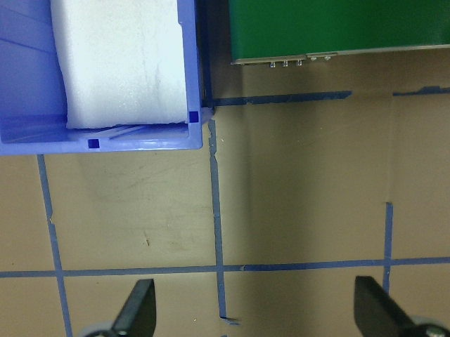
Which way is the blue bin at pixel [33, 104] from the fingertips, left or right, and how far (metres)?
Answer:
left: 0.225
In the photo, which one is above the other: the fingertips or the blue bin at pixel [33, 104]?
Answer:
the blue bin at pixel [33, 104]
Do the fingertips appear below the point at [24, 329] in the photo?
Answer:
no
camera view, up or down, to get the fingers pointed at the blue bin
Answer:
up
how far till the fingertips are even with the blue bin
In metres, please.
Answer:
0.206
